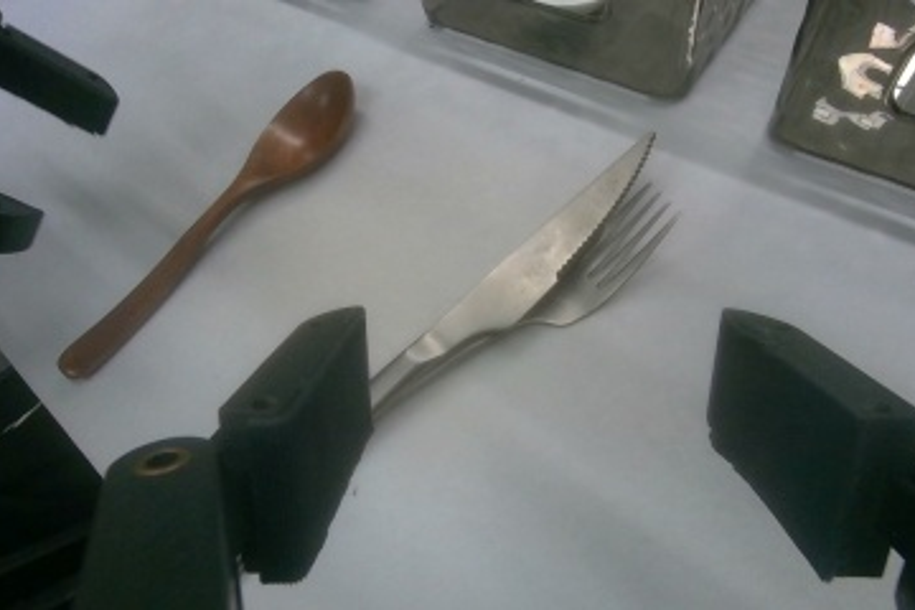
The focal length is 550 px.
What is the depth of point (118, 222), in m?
0.277
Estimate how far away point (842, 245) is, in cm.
20.0
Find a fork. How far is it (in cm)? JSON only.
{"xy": [623, 245], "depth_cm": 21.7}
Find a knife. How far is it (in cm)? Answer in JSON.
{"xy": [514, 285], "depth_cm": 20.2}
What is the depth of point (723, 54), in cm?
25.2
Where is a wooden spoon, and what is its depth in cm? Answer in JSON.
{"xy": [306, 133], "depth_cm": 25.7}
